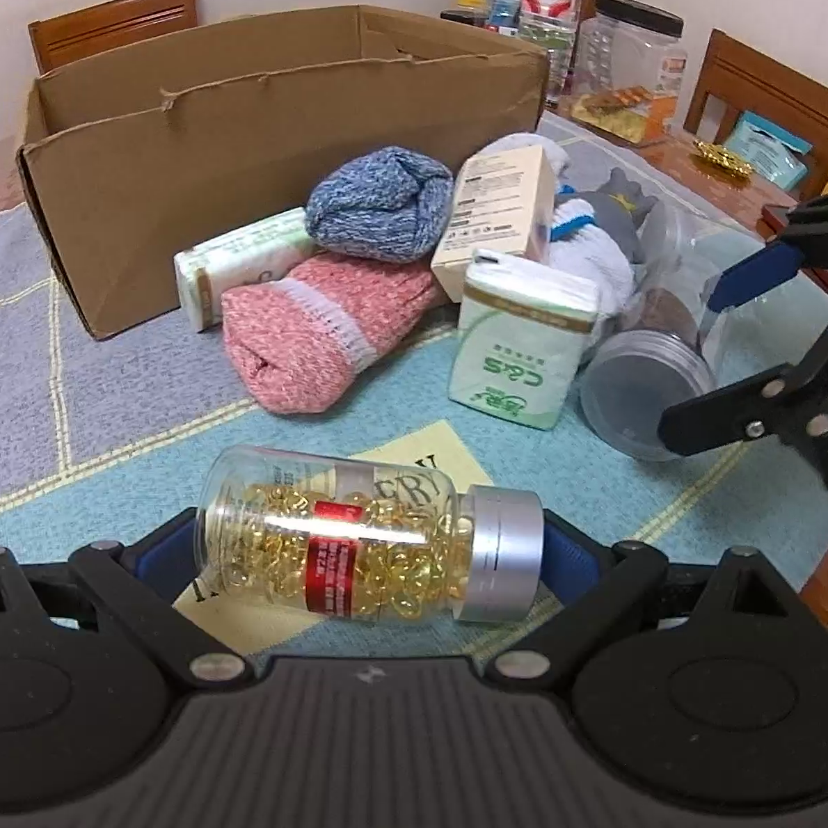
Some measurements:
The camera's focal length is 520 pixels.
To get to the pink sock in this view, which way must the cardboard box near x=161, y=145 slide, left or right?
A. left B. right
B
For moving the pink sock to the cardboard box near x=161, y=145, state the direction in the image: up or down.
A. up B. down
A
